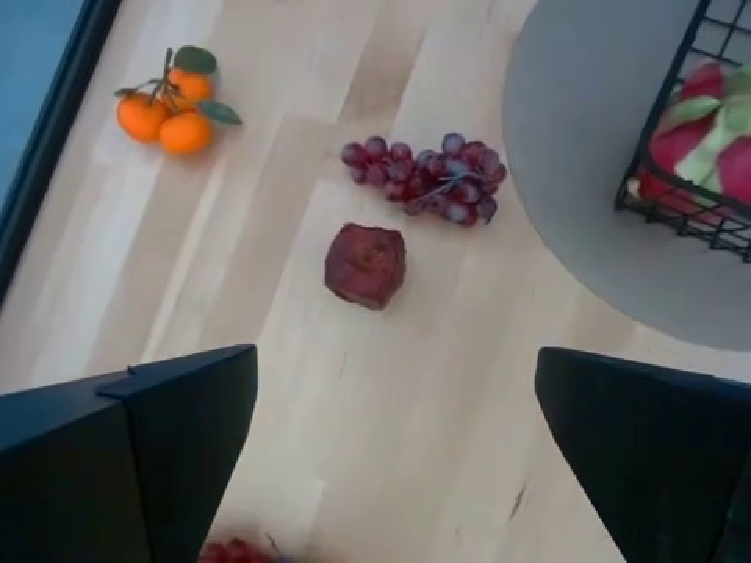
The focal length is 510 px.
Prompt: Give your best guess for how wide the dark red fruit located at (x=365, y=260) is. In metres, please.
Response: 0.056 metres

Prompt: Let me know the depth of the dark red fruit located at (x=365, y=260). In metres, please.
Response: 0.351 metres

